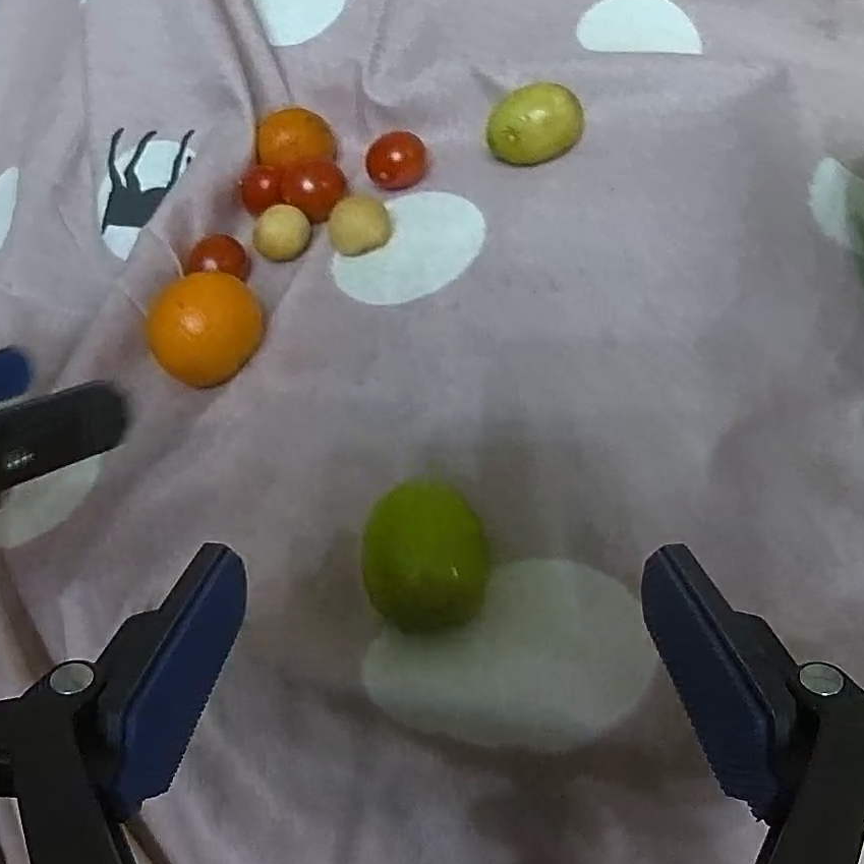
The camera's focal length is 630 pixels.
Q: If I'm facing the camera, should I look to my left or right of the orange fruit at (206, 323) to find the green fruit at (426, 561)?
A: Left.
Q: In a camera coordinate system whose z axis points into the scene, would the green fruit at (426, 561) sit at a lower z than the orange fruit at (206, 323)?
A: Yes.
Q: To list the green fruit at (426, 561) after the orange fruit at (206, 323) when naming things across the image from one edge to the other, which edge, right or left, do you begin at?
A: Left.
Q: If the arm drove the camera straight at either of the orange fruit at (206, 323) or the green fruit at (426, 561) at the same speed, which would leave less time to stop before impact?
A: The green fruit.
